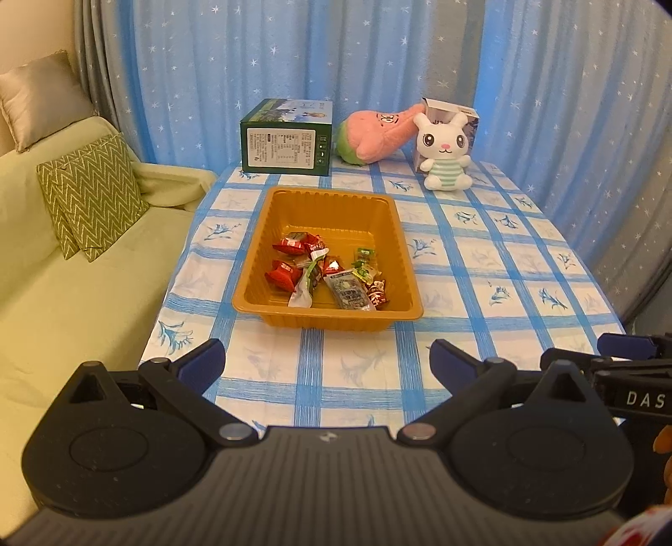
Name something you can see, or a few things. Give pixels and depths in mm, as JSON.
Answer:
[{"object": "zigzag cushion", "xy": [90, 194], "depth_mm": 867}, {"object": "orange plastic tray", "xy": [328, 202], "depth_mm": 530}, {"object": "green box", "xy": [286, 145], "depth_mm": 654}, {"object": "small carton", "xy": [450, 115], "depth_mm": 647}, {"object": "blue-and-white checked cloth", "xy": [483, 261], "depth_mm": 519}, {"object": "pale green sofa", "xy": [76, 286], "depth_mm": 812}]

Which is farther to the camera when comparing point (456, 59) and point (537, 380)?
point (456, 59)

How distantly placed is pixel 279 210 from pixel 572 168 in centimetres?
94.6

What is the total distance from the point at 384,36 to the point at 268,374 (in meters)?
0.956

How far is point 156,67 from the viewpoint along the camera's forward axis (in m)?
0.943

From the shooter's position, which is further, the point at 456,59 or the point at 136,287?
the point at 136,287

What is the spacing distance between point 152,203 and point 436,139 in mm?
1130

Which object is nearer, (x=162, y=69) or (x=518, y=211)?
(x=518, y=211)

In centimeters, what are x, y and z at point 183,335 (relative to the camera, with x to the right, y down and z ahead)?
(-18.5, 8.9, 36.5)

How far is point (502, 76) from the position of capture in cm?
72.8

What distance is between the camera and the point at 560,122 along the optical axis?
0.720 meters

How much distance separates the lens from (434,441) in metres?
0.056

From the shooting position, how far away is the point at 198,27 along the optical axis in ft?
2.686

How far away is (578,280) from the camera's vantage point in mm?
494

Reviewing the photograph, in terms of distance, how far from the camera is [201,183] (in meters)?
1.087

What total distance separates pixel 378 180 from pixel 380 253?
28.0 cm

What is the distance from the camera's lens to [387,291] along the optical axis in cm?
43.2

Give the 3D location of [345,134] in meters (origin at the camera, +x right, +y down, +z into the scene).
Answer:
(0.045, -0.323, 0.725)
